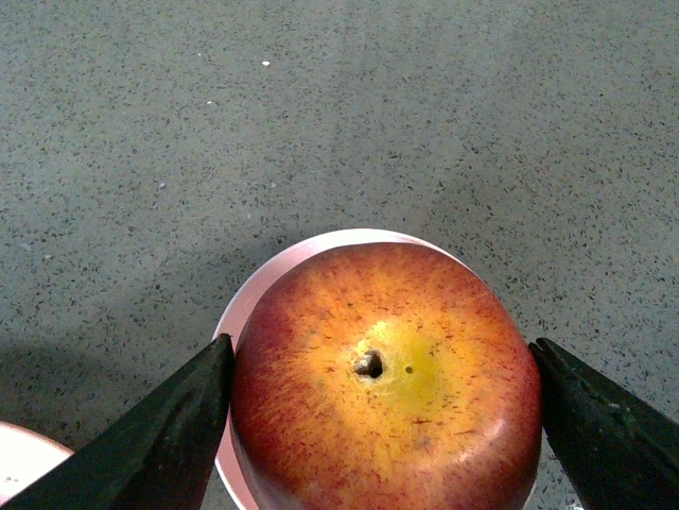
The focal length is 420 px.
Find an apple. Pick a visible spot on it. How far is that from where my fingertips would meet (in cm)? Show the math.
Where the fingertips would meet: at (376, 350), depth: about 10.2 cm
Apple: at (385, 393), depth: about 7.9 cm
Forward = object depth - fingertip depth = 7.9 - 10.2 = -2.3 cm
Right of the fingertips: about 0.0 cm
Down from the fingertips: about 0.3 cm
Total distance = sqrt(forward^2 + right^2 + down^2) = sqrt((-2.3)^2 + 0.0^2 + 0.3^2) = 2.3 cm
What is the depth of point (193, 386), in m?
0.079
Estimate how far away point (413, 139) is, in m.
0.256
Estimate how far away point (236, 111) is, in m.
0.256
